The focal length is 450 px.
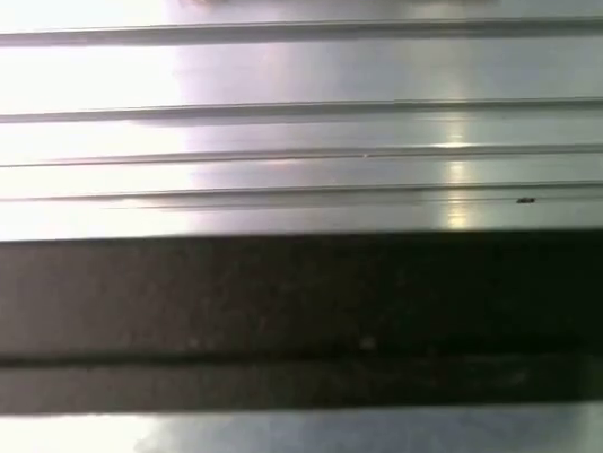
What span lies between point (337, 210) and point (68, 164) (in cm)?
13.1

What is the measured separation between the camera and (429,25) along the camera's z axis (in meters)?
0.217

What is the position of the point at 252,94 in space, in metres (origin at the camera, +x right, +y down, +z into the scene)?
(-0.023, -0.062, 0.215)

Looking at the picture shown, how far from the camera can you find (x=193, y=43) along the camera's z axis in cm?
21.6

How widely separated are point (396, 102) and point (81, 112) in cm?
15.0

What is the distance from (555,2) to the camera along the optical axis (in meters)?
0.218

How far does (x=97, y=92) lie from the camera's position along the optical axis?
0.702 ft

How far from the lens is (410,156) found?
0.217 metres

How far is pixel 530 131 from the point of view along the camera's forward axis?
0.712ft

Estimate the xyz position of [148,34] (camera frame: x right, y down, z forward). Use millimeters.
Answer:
(-73, -91, 216)

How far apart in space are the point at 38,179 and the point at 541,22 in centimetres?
25.2

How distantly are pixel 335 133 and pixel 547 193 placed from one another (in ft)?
0.350

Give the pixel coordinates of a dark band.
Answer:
(305, 299)

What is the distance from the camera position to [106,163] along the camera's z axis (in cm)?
21.5

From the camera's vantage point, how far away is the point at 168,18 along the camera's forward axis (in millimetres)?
215
